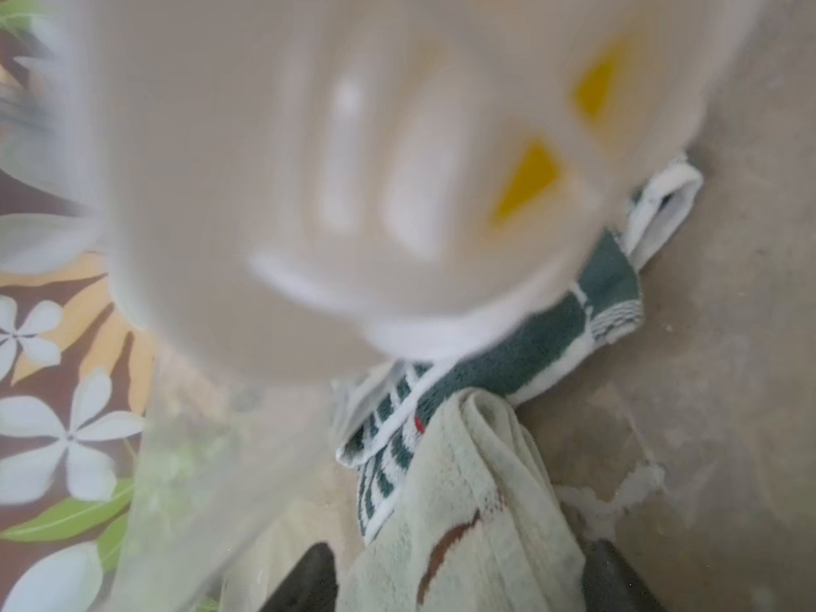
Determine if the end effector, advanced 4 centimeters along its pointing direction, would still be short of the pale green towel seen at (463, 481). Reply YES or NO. NO
